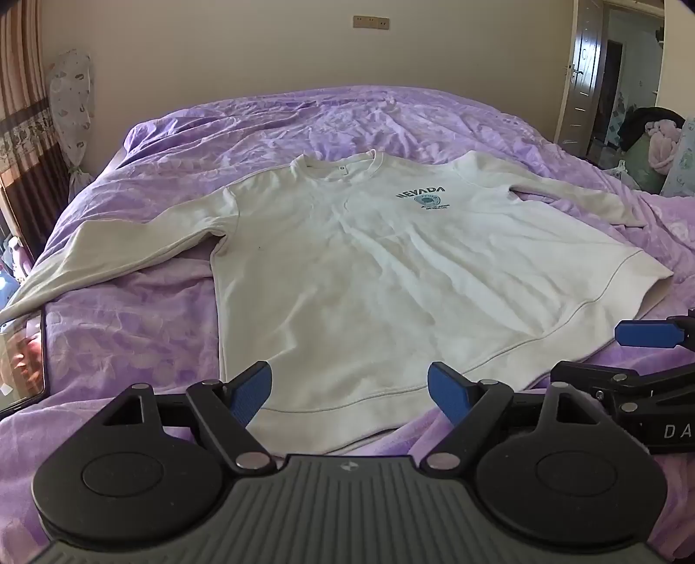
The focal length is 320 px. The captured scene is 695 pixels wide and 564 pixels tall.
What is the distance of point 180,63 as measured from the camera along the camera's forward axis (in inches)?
54.23

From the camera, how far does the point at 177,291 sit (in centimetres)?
34.7

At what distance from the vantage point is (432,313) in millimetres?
324

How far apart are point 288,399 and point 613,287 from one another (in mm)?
327

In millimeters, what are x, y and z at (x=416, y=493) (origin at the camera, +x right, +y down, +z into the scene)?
(12, 38, 51)

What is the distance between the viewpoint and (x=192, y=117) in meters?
0.873

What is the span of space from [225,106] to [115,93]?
3.689 ft

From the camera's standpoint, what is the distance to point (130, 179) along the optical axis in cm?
52.5

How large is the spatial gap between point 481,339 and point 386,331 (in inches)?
3.60

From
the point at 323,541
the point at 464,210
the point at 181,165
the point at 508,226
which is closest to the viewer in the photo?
the point at 323,541

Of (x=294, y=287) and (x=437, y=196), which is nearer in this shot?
(x=294, y=287)

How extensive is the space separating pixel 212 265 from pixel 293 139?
0.509m

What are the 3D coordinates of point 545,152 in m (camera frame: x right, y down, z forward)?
(0.519, -0.367, 0.691)

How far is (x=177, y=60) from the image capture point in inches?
53.45

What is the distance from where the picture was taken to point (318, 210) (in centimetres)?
50.7

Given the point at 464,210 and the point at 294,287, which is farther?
the point at 464,210

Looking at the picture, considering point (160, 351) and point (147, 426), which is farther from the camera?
point (160, 351)

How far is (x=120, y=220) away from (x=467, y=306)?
502mm

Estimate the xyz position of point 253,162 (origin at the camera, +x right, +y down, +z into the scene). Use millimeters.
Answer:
(-202, -272, 625)

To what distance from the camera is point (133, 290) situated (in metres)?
0.316

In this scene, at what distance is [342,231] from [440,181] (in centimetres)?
25.6

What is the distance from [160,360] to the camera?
0.829ft

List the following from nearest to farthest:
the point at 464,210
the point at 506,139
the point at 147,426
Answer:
the point at 147,426 < the point at 464,210 < the point at 506,139
